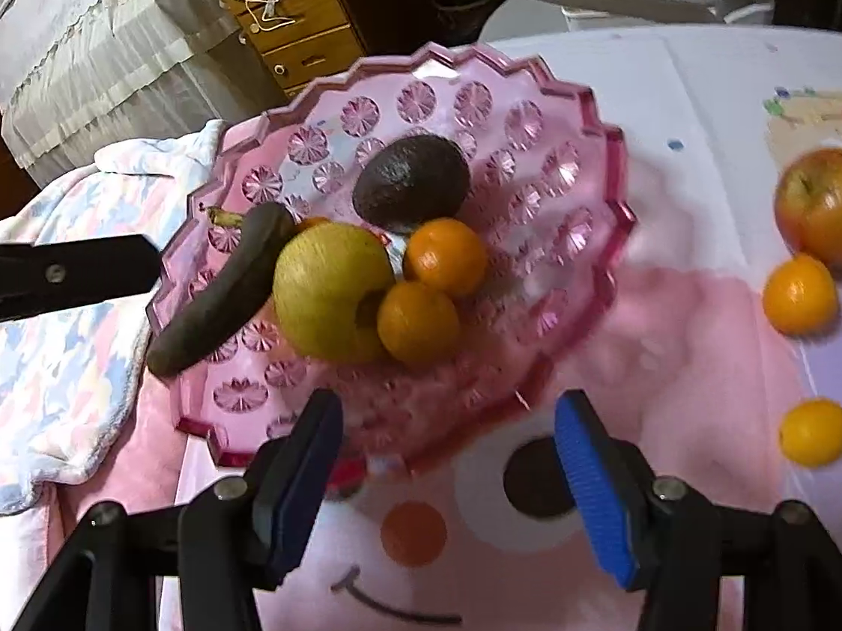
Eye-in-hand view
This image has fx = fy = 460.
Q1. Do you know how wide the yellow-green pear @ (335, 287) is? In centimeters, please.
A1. 5.3

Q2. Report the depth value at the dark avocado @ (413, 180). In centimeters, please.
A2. 24.4

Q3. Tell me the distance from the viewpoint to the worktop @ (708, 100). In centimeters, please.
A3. 28.0

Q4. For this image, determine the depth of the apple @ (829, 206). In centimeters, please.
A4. 15.8

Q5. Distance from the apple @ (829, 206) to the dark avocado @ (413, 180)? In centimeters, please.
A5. 21.6

